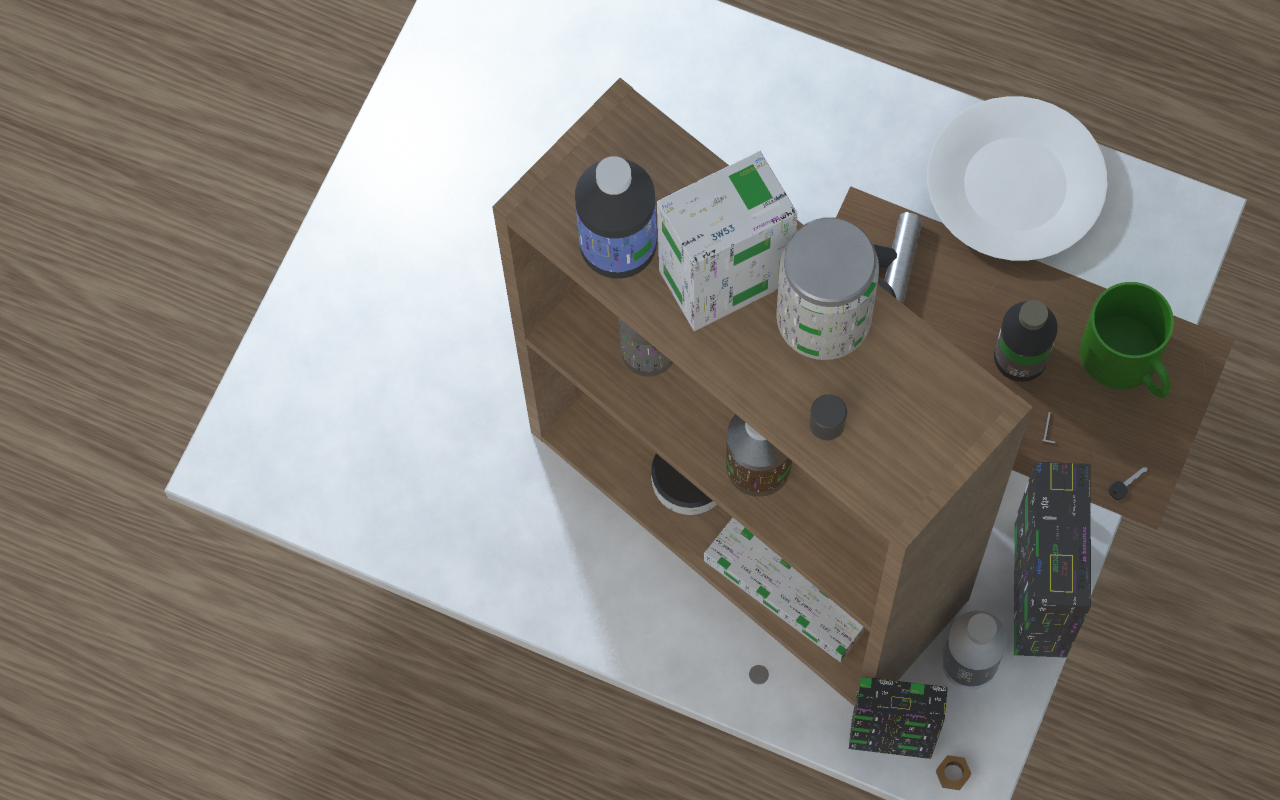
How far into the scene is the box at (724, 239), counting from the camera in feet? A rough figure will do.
8 feet

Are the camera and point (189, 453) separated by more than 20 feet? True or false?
False

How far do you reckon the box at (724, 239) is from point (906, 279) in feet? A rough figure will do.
3 feet

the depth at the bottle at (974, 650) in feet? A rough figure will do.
10 feet

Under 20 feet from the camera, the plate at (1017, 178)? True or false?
True

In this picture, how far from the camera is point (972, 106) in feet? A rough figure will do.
11 feet

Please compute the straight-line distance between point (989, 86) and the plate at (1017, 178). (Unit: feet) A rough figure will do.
3 feet

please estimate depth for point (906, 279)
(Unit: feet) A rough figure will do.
10 feet

